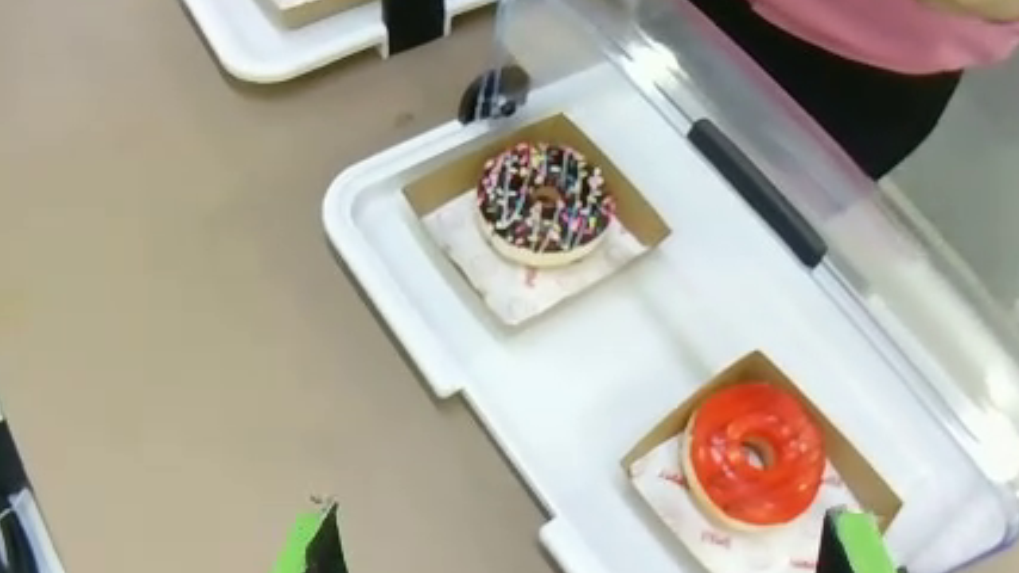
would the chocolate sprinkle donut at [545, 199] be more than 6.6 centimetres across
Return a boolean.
true

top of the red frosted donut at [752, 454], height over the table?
4.8 centimetres

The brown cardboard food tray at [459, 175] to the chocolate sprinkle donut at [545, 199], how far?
6.6 centimetres

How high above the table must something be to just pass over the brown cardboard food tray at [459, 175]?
3.9 centimetres

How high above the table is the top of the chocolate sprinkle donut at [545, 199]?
4.5 centimetres

